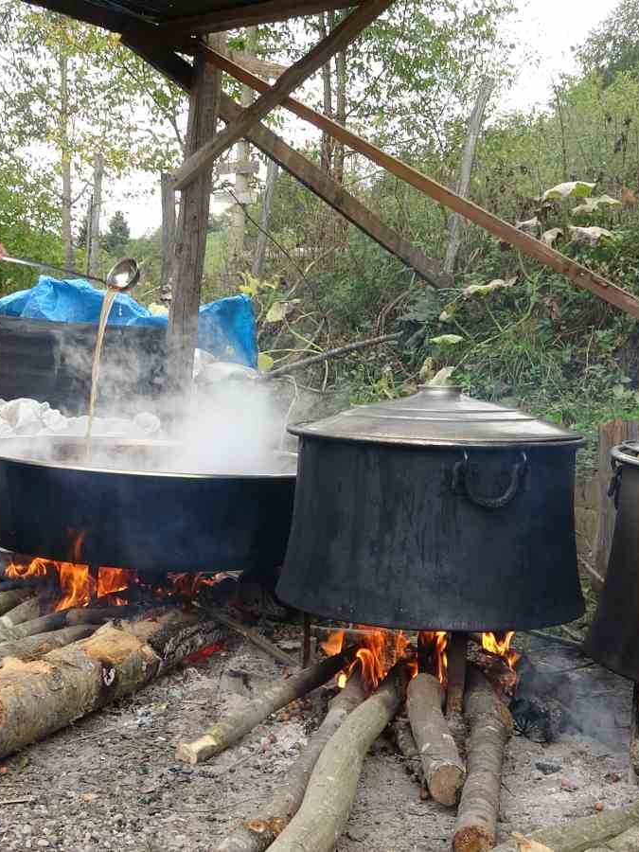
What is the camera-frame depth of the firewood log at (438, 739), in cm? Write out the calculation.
Opposite edges: (420, 672), (450, 807)
Actual size parallel to the image plane: about 38.8 cm
Size in the image = sqrt((450 - 420)^2 + (807 - 672)^2) = 138 px
Focal length: about 1000 px
Distance from the camera = focal length * actual size / size in the image = 1000 * 38.8 / 138 = 281.2 cm
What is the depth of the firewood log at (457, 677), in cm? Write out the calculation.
Opposite edges: (460, 632), (451, 713)
Actual size parallel to the image plane: about 27.0 cm
Size in the image = sqrt((460 - 451)^2 + (713 - 632)^2) = 81 px
Distance from the camera = focal length * actual size / size in the image = 1000 * 27.0 / 81 = 333.3 cm
